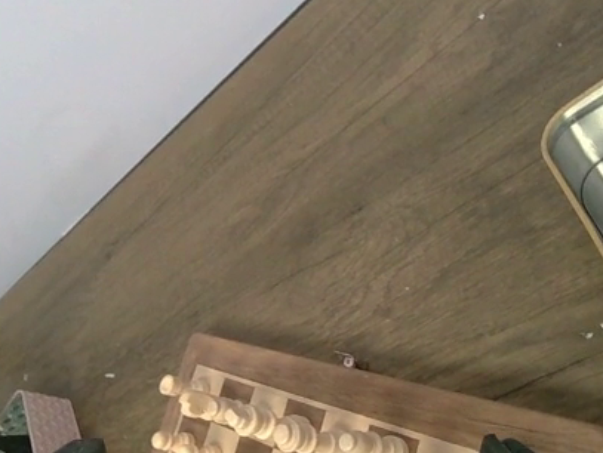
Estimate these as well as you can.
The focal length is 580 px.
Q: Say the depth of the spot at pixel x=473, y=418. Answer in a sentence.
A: The camera is 262 millimetres from the spot at pixel x=473, y=418.
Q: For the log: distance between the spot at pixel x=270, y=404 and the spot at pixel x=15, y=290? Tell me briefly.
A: Somewhere around 556 millimetres.
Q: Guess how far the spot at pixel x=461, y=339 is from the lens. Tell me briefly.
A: Approximately 309 millimetres.
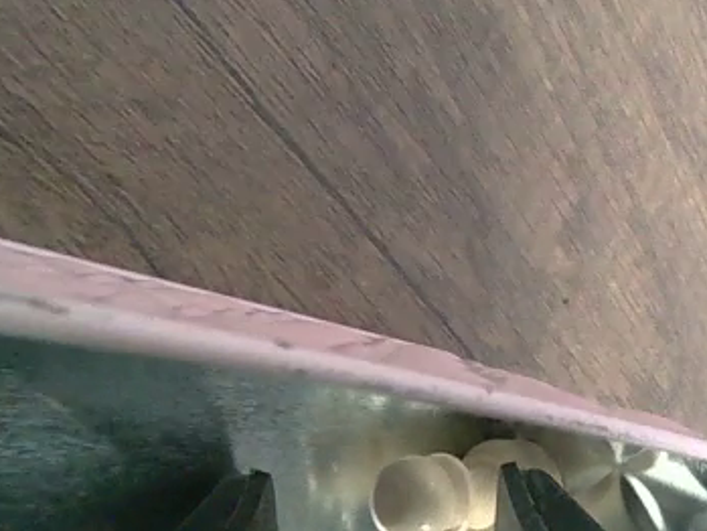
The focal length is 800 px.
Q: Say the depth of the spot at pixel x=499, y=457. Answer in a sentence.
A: The camera is 115 millimetres from the spot at pixel x=499, y=457.
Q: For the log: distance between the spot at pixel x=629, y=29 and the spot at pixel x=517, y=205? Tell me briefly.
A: Somewhere around 44 millimetres.
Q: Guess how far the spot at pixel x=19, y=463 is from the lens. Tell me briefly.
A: Approximately 86 millimetres.
